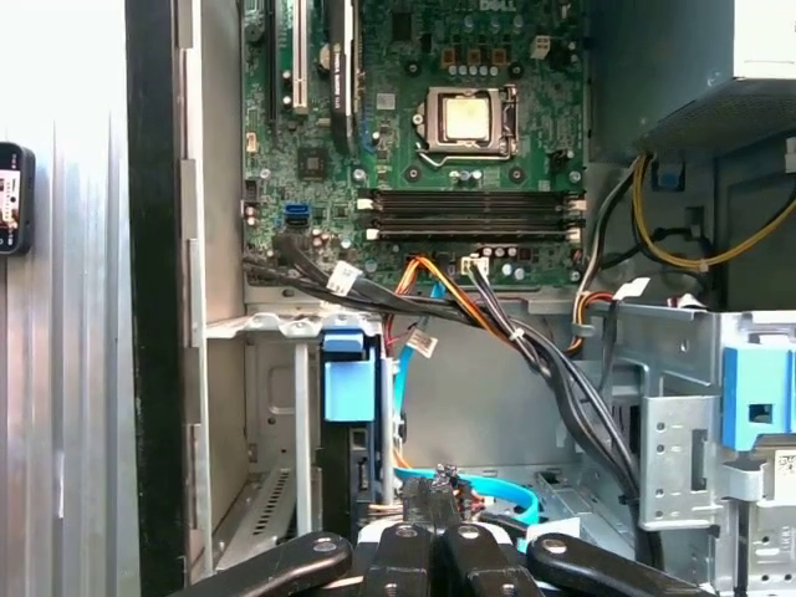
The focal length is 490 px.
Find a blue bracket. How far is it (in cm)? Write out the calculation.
Pixel: (759, 372)
Edge pixels: (759, 346), (759, 434)
Apparent size = 434 - 346 = 88 px
Actual size ≈ 3.8 cm
Depth = focal length × actual size / apparent size = 490 × 3.8 / 88 = 21.2 cm
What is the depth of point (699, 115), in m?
0.263
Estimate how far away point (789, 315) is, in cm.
21.1
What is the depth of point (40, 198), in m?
0.357
